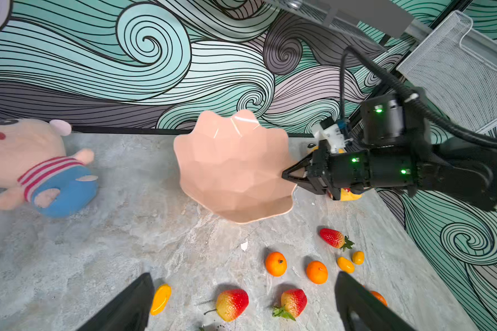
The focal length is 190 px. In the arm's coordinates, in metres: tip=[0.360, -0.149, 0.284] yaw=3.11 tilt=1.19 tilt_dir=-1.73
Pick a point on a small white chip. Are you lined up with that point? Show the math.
Small white chip: at (244, 246)
Going straight down, the gripper lands at: (185, 324)
Error right in the image ≈ 0.097 m
Error up in the image ≈ 0.126 m
Image right, in the arm's axes = (cos(yaw), sin(yaw)) = (cos(3.11), sin(3.11)) = (-1.000, 0.032)
Image up, in the arm's axes = (-sin(yaw), cos(yaw)) = (-0.032, -1.000)
Move = error right × image right + error up × image up = 0.097 × (-1.000, 0.032) + 0.126 × (-0.032, -1.000) = (-0.101, -0.123) m
Goal = tip + move = (0.360, -0.149) + (-0.101, -0.123) = (0.259, -0.272) m
Distance to move = √((-0.101)² + (-0.123)²) = 0.159 m
Lined up (within 0.02 m)? 0.159 ≥ 0.02, so no
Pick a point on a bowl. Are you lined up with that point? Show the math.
Bowl: at (232, 168)
Going straight down, the gripper lands at: (185, 324)
Error right in the image ≈ 0.044 m
Error up in the image ≈ 0.251 m
Image right, in the arm's axes = (cos(yaw), sin(yaw)) = (cos(3.11), sin(3.11)) = (-1.000, 0.032)
Image up, in the arm's axes = (-sin(yaw), cos(yaw)) = (-0.032, -1.000)
Move = error right × image right + error up × image up = 0.044 × (-1.000, 0.032) + 0.251 × (-0.032, -1.000) = (-0.052, -0.250) m
Goal = tip + move = (0.360, -0.149) + (-0.052, -0.250) = (0.308, -0.399) m
Distance to move = √((-0.052)² + (-0.250)²) = 0.255 m
Lined up (within 0.02 m)? 0.255 ≥ 0.02, so no
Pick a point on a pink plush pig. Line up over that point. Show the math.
Pink plush pig: at (32, 165)
Going straight down, the gripper lands at: (185, 324)
Error right in the image ≈ -0.268 m
Error up in the image ≈ 0.174 m
Image right, in the arm's axes = (cos(yaw), sin(yaw)) = (cos(3.11), sin(3.11)) = (-1.000, 0.032)
Image up, in the arm's axes = (-sin(yaw), cos(yaw)) = (-0.032, -1.000)
Move = error right × image right + error up × image up = -0.268 × (-1.000, 0.032) + 0.174 × (-0.032, -1.000) = (0.262, -0.183) m
Goal = tip + move = (0.360, -0.149) + (0.262, -0.183) = (0.622, -0.332) m
Distance to move = √(0.262² + (-0.183)²) = 0.320 m
Lined up before the move (within 0.02 m)? 0.320 ≥ 0.02, so no
